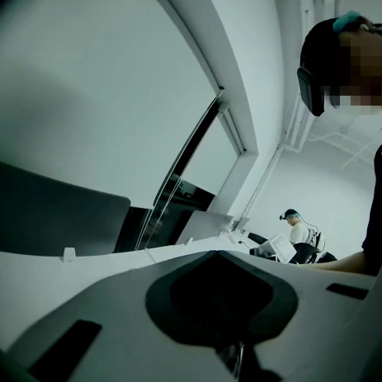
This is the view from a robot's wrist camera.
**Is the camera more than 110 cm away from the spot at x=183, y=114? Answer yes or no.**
no

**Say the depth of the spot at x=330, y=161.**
160.8 cm

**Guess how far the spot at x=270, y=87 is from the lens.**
76.5 cm

